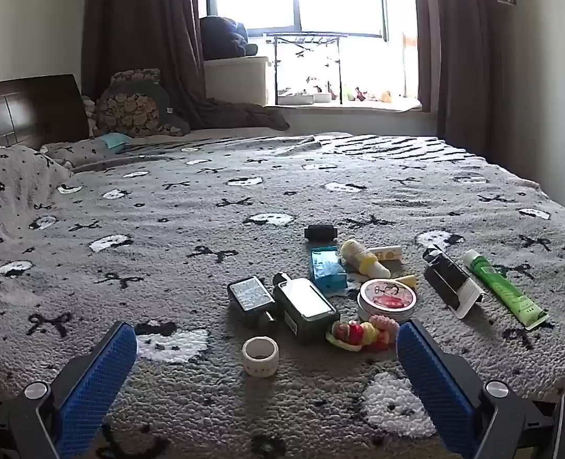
**what is distance between pixel (187,23) and pixel (325,275)
(in meters) A rough figure will do. Leave out the unit.**
1.7

**What is the direct line distance between pixel (267,311) and pixel (164,115) in meters? A rough figure will do. Leave out the unit.**
1.6

**Please tell me the depth of pixel (325,275) as seen from the camera. (in meters) A rough figure will do. Leave out the unit.**
0.4

**camera to pixel (187,23) distance pls
(in meters) A rough figure will do. Leave out the unit.**
1.5

